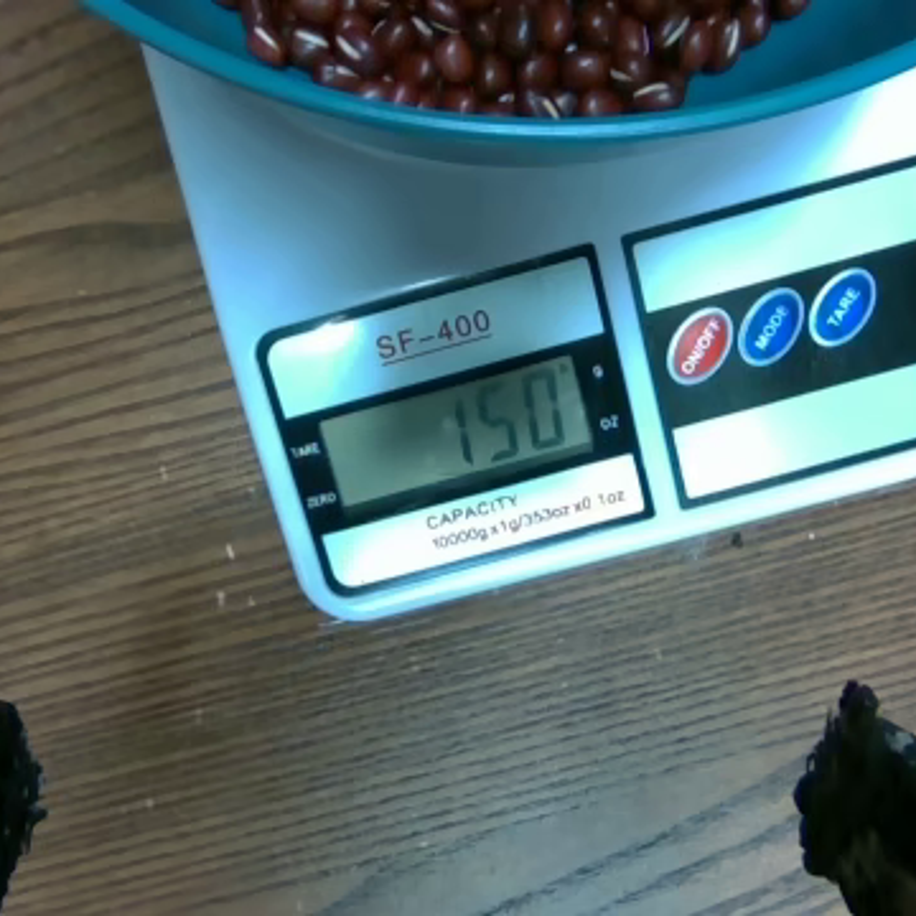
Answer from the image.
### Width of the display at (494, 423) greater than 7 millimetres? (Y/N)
Y

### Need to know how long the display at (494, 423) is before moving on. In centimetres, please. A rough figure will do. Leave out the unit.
5

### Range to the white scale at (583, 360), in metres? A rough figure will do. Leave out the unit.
0.16

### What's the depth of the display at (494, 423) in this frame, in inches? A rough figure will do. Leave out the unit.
6

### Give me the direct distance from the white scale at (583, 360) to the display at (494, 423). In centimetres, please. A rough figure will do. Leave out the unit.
2

